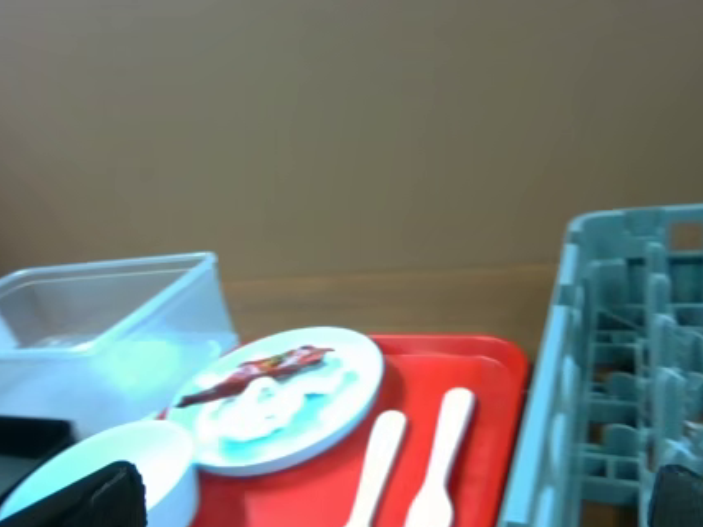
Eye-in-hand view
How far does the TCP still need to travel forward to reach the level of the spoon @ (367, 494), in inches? 7.2
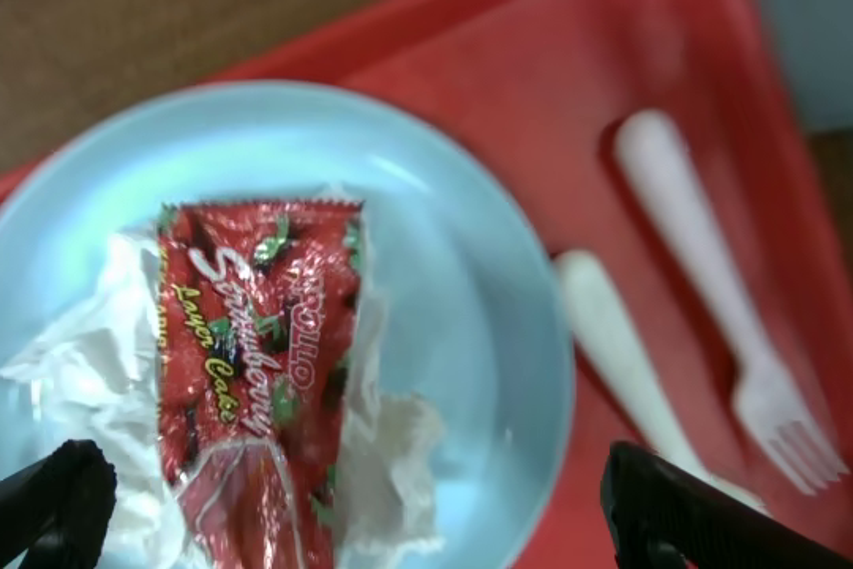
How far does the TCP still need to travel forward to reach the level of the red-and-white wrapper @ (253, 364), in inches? 1.7
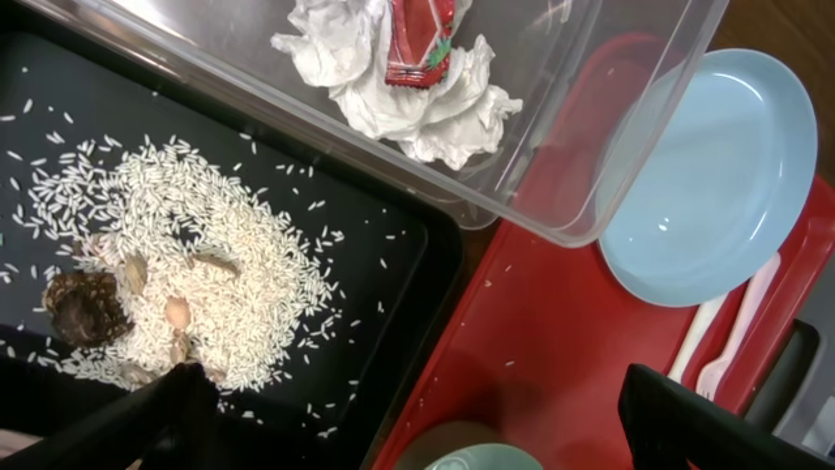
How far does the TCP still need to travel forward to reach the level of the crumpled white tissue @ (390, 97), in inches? 6.2
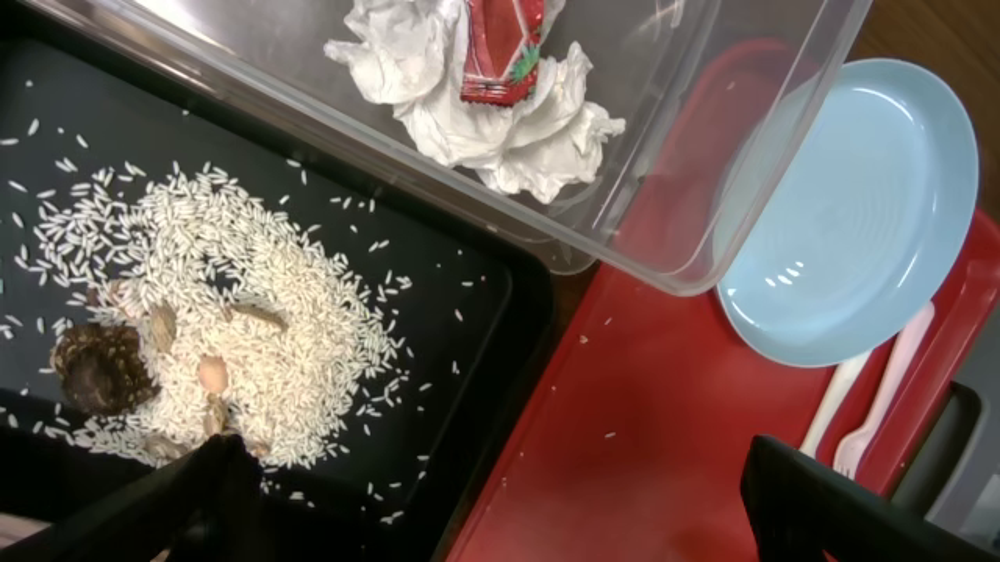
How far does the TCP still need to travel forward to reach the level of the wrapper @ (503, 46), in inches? 6.3
